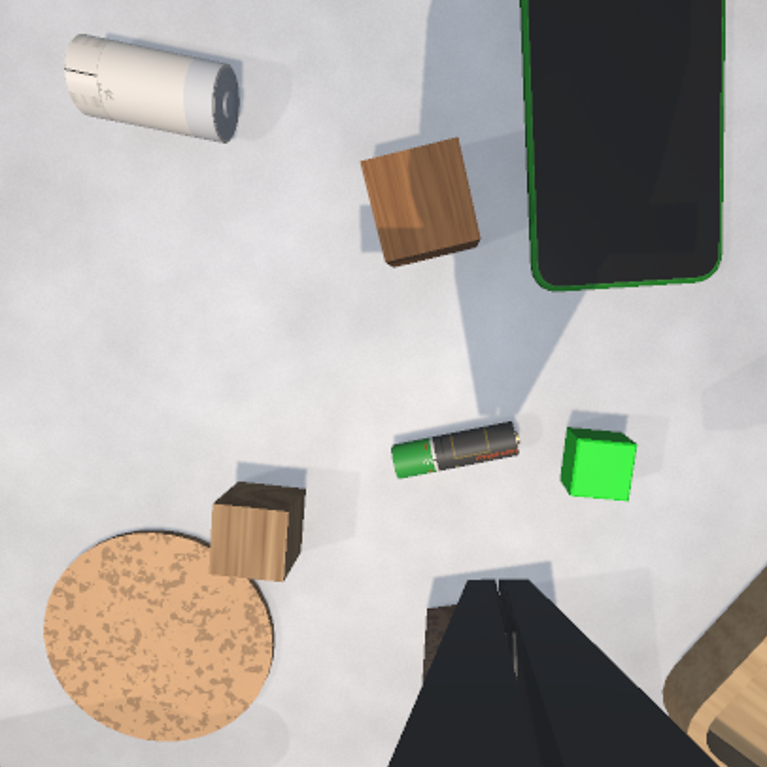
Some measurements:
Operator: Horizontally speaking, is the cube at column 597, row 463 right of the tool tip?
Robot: yes
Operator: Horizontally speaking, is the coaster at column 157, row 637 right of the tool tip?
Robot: no
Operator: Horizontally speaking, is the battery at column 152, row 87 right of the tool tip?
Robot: no
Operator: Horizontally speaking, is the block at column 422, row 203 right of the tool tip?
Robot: no
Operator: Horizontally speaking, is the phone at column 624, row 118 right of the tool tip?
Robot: yes
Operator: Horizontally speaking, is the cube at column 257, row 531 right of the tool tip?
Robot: no
